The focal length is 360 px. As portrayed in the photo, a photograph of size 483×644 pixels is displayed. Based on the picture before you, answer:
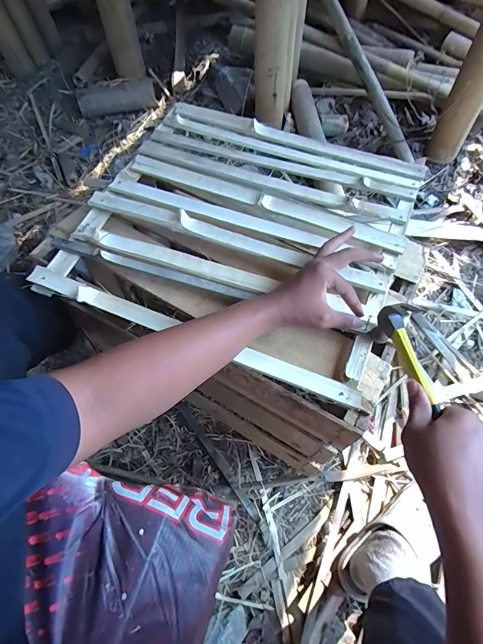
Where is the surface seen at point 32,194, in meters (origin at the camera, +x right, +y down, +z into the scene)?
(-0.629, -0.384, 1.074)

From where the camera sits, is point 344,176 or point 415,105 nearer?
point 344,176

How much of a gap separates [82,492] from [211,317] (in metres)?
0.32

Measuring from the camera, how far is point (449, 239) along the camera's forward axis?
1.01m

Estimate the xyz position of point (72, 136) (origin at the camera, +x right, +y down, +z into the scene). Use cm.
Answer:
(-55.8, -61.3, 118.0)

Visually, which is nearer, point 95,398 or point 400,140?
point 95,398

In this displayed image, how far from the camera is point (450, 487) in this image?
11.60 inches

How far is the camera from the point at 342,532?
28.32 inches

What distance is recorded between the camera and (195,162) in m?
0.66

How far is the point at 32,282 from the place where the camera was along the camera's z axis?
1.730 feet

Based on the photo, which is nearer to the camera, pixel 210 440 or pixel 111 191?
pixel 111 191

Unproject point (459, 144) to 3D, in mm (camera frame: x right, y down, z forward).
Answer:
(675, -551, 1107)

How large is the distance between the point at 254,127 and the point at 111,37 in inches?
35.00

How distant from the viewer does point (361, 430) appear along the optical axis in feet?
1.52

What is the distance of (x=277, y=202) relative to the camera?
60.8 centimetres

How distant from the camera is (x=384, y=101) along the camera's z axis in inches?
42.91

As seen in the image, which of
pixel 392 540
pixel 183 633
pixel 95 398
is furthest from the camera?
pixel 392 540

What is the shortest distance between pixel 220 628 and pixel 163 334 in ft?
1.91

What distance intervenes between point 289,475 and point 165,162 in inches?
26.72

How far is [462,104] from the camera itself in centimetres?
99.1

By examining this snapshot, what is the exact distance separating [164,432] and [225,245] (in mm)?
453

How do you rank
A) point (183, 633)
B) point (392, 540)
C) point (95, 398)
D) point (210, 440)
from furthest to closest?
1. point (210, 440)
2. point (392, 540)
3. point (183, 633)
4. point (95, 398)

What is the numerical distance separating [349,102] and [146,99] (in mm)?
703
